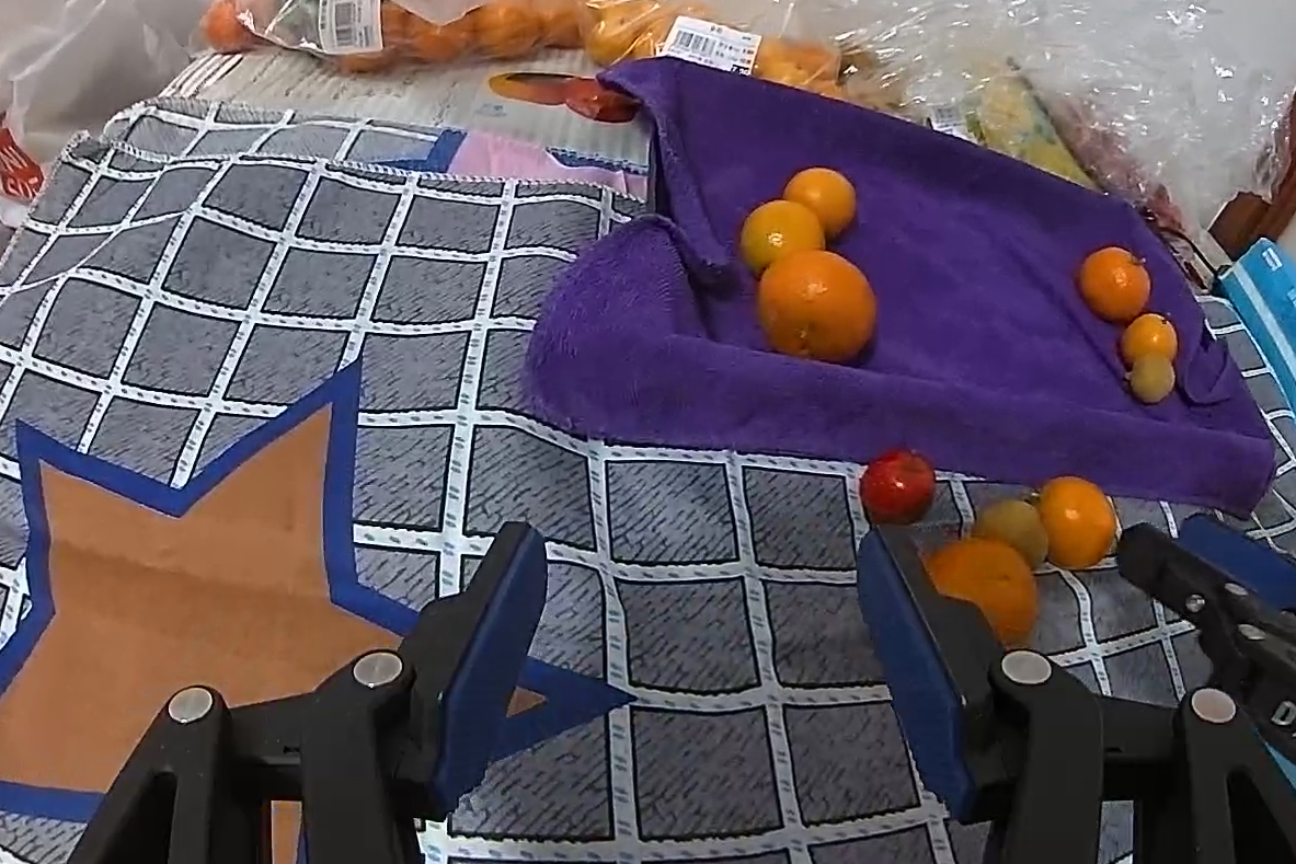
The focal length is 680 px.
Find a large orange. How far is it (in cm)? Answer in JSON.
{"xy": [815, 299], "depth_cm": 21.8}
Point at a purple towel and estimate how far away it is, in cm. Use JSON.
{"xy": [986, 368], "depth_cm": 27.2}
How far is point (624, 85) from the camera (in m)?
0.28
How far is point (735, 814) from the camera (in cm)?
13.2
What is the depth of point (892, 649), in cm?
9.4
